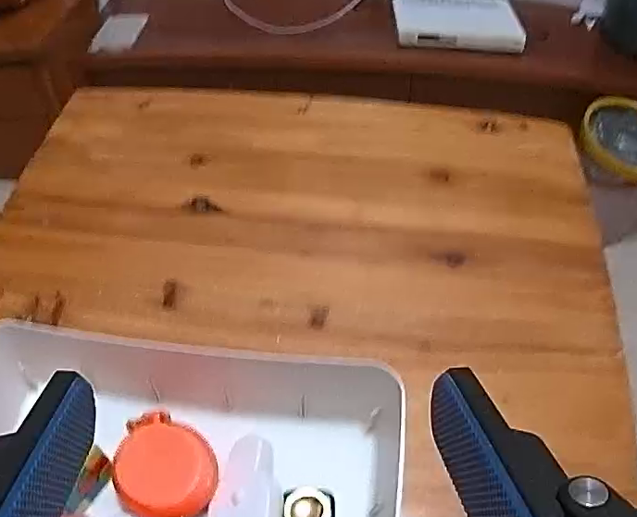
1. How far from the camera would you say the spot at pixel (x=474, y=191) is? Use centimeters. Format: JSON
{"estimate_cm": 58.9}
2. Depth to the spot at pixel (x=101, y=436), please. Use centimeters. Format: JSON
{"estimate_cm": 42.0}
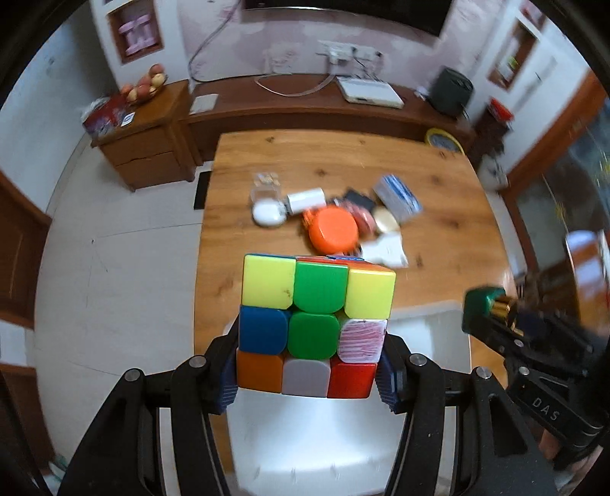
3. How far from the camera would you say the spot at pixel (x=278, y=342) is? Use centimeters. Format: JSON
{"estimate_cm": 8.1}
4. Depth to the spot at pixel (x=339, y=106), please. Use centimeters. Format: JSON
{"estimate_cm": 96.1}
